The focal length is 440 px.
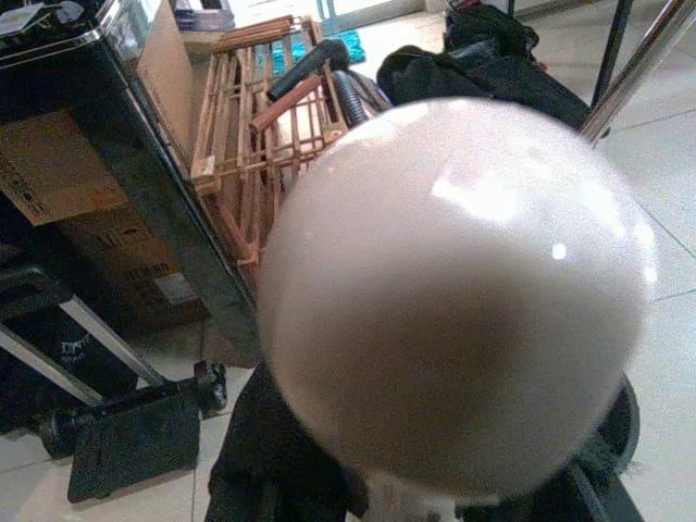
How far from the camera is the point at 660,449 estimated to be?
726 mm

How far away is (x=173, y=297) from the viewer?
1.00 meters

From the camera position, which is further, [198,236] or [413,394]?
[198,236]

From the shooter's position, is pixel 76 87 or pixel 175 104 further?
pixel 175 104

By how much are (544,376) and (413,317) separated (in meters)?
0.02

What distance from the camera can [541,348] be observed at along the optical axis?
50 millimetres

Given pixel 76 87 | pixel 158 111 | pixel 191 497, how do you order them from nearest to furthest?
pixel 76 87 < pixel 158 111 < pixel 191 497

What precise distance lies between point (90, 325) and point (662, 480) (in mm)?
933

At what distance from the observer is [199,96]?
0.90 m

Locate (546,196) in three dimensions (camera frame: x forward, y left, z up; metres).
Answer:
(0.052, -0.022, 0.007)

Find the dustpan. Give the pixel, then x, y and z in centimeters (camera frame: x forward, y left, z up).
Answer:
(457, 295), at (4.9, -1.1, -0.4)

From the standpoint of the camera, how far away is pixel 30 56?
18.41 inches

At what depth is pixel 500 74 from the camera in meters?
1.11

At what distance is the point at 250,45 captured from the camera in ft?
3.19

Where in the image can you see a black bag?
[489, 71]

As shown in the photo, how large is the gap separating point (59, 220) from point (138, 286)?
0.730ft

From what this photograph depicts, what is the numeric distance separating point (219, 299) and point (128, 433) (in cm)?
32.6

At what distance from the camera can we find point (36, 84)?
483 mm

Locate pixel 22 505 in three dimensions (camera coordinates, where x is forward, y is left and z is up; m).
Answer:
(0.849, 0.633, -0.472)
